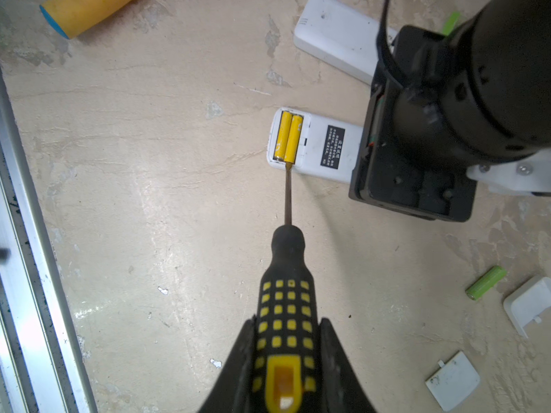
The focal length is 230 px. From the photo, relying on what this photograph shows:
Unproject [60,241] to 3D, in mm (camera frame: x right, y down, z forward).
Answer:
(-197, 30, 223)

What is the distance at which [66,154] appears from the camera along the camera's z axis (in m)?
0.227

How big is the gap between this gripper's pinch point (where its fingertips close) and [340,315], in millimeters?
156

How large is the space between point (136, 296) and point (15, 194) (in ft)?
0.468

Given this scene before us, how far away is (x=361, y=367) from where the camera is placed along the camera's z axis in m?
0.227

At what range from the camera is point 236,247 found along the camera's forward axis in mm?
228

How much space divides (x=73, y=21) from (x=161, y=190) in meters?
0.151

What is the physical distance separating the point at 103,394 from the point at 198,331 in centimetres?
9.6

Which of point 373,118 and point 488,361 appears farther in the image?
point 488,361

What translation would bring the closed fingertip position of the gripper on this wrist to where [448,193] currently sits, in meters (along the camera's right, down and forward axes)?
(0.100, -0.057, 0.038)

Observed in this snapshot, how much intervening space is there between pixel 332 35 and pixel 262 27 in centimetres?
7.3

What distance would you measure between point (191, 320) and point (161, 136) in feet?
0.548

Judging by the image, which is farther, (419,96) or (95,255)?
(95,255)

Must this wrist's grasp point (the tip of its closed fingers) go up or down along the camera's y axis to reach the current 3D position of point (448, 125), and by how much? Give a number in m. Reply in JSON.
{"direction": "up", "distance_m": 0.081}

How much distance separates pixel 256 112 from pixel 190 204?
4.22 inches

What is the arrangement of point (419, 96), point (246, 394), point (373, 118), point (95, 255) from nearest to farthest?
1. point (246, 394)
2. point (419, 96)
3. point (373, 118)
4. point (95, 255)

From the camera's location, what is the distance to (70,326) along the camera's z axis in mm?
221

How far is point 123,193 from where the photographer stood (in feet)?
0.744

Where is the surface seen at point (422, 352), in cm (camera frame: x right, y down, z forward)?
(14.8, 13.8, 23.0)

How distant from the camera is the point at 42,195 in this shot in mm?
224

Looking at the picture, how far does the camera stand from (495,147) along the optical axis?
0.282 ft

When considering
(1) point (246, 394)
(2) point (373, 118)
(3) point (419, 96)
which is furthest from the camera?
(2) point (373, 118)

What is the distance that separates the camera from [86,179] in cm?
22.6

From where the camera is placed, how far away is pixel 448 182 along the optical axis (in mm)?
135

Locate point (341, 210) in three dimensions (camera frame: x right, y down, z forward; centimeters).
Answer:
(6.7, 0.4, 23.4)

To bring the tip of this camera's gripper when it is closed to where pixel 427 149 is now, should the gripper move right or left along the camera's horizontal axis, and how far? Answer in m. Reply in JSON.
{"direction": "right", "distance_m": 0.073}
